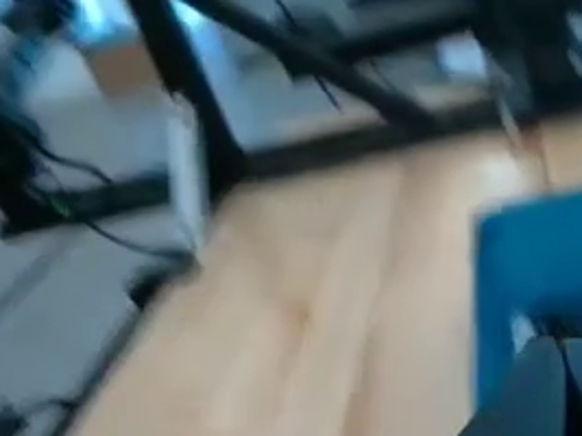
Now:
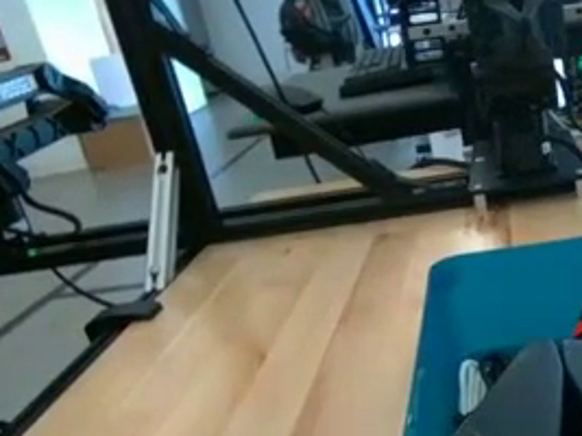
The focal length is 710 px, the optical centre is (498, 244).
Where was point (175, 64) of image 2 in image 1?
[176, 2]
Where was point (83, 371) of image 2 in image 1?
[134, 343]
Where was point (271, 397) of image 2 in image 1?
[324, 362]
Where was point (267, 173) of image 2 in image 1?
[282, 95]
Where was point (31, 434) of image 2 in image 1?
[94, 412]
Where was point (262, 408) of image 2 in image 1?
[316, 375]
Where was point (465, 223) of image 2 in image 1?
[496, 149]
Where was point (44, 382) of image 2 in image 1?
[97, 352]
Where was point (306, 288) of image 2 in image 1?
[342, 235]
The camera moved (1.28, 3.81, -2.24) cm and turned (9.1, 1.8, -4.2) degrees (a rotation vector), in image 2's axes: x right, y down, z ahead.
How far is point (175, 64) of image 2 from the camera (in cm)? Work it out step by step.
Match in image 1: (176, 2)
Lens distortion: small
Corrected for the turn = (176, 2) rotated by (-9.1, -1.8, 4.2) degrees = (177, 97)
Disparity in y = 97 − 64 = 33 px
Pixels from centre = 97 − 244 = -147 px
Depth = (focal length × move down − pixels from centre × move ahead) ÷ disparity = (710 × 3.81 − (-147) × (-2.24)) ÷ 33 = (2705.1 − 329.28) ÷ 33 = 2375.82 ÷ 33 = 72.0 cm
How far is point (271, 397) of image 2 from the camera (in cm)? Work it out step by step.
Match in image 1: (324, 362)
Lens distortion: small
Corrected for the turn = (324, 362) rotated by (-9.1, -1.8, 4.2) degrees = (280, 469)
Disparity in y = 469 − 397 = 72 px
Pixels from centre = 469 − 244 = 225 px
Depth = (focal length × move down − pixels from centre × move ahead) ÷ disparity = (710 × 3.81 − 225 × (-2.24)) ÷ 72 = (2705.1 − (-504)) ÷ 72 = 3209.1 ÷ 72 = 44.6 cm
